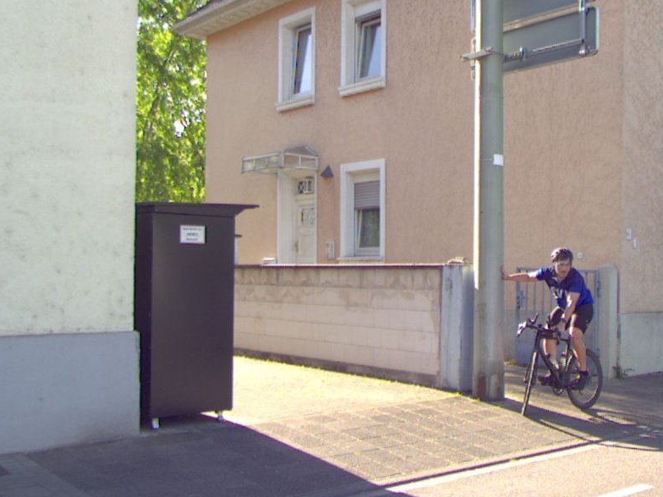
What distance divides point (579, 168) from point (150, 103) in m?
20.6

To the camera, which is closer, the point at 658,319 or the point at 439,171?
the point at 658,319

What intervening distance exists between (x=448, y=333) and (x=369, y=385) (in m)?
1.13

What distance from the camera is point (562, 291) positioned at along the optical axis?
9415mm

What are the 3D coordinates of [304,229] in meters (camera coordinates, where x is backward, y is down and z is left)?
(-18.54, -0.40, 0.58)

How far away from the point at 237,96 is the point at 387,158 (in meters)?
5.64

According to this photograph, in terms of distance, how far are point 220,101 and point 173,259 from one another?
44.8ft

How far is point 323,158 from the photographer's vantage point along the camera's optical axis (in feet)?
57.1

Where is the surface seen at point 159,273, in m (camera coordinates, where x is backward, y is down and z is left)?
(-7.39, 0.22, 1.51)

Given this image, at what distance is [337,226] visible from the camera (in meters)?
17.1

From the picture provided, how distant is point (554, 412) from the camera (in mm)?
8885

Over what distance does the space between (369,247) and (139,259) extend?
9.37 metres

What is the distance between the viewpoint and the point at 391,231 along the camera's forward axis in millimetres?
15840

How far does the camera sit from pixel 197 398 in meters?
7.64

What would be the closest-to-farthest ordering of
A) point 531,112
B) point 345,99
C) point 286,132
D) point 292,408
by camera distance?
point 292,408
point 531,112
point 345,99
point 286,132

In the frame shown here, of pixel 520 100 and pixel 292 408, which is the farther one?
pixel 520 100

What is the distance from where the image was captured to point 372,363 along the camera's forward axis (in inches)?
435

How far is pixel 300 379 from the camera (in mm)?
10439

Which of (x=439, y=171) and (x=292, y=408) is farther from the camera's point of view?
(x=439, y=171)

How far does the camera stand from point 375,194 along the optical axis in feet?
54.3

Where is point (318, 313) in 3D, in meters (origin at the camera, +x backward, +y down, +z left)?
(-11.96, 0.89, 0.18)

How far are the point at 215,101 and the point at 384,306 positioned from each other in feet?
37.4

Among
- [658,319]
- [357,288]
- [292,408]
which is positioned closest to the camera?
[292,408]
